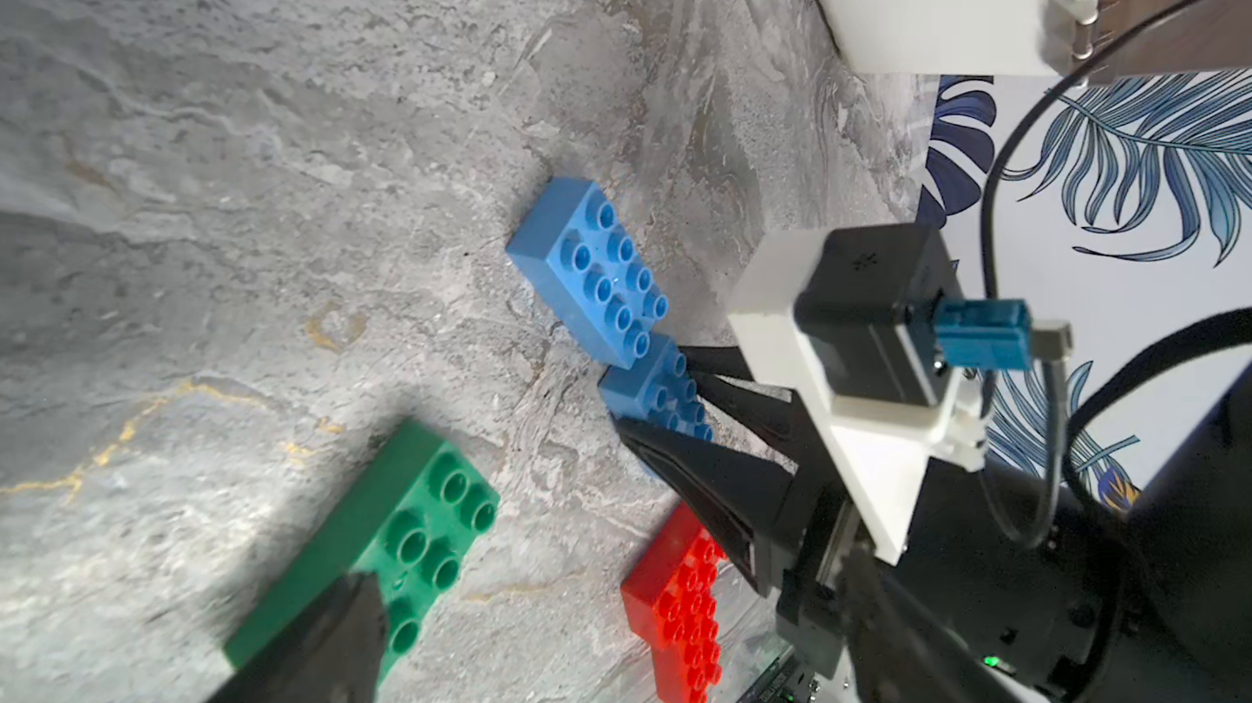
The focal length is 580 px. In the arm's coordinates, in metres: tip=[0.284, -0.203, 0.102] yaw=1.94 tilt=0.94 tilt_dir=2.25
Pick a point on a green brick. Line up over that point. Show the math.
Green brick: at (422, 503)
Where the gripper would land: (329, 438)
Offset right in the image ≈ 0.013 m
Offset up in the image ≈ -0.017 m
Image right, in the arm's axes = (cos(yaw), sin(yaw)) = (cos(1.94), sin(1.94)) = (-0.361, 0.933)
Image up, in the arm's axes = (-sin(yaw), cos(yaw)) = (-0.933, -0.361)
Move = offset right × image right + offset up × image up = 0.013 × (-0.361, 0.933) + (-0.017) × (-0.933, -0.361) = (0.011, 0.018) m
New position = tip + move = (0.284, -0.203) + (0.011, 0.018) = (0.295, -0.185) m
Length of the move = √(0.011² + 0.018²) = 0.021 m
Lined up before moving (within 0.02 m)? 0.021 ≥ 0.02, so no
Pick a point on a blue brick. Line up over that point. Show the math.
Blue brick: at (572, 250)
Where the gripper would land: (329, 438)
Offset right in the image ≈ 0.069 m
Offset up in the image ≈ 0.039 m
Image right, in the arm's axes = (cos(yaw), sin(yaw)) = (cos(1.94), sin(1.94)) = (-0.361, 0.933)
Image up, in the arm's axes = (-sin(yaw), cos(yaw)) = (-0.933, -0.361)
Move = offset right × image right + offset up × image up = 0.069 × (-0.361, 0.933) + 0.039 × (-0.933, -0.361) = (-0.061, 0.050) m
New position = tip + move = (0.284, -0.203) + (-0.061, 0.050) = (0.223, -0.153) m
Length of the move = √((-0.061)² + 0.050²) = 0.079 m
Lined up before moving (within 0.02 m)? 0.079 ≥ 0.02, so no
